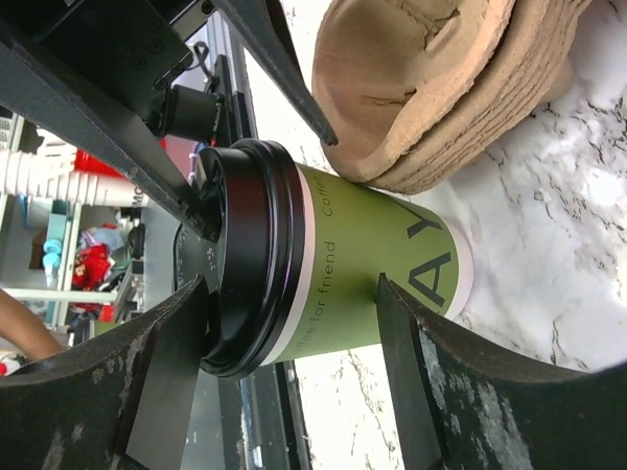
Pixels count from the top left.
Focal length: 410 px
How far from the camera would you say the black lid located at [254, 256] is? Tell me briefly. Maybe 0.13 m.
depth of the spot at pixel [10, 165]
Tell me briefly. Close to 0.76 m.
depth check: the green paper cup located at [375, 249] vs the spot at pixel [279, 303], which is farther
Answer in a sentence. It's the green paper cup located at [375, 249].
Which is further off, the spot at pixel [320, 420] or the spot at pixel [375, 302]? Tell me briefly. the spot at pixel [320, 420]
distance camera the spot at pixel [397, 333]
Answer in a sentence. That's 0.12 m.
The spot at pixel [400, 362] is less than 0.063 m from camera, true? no
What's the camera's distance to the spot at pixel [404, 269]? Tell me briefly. Approximately 0.16 m.
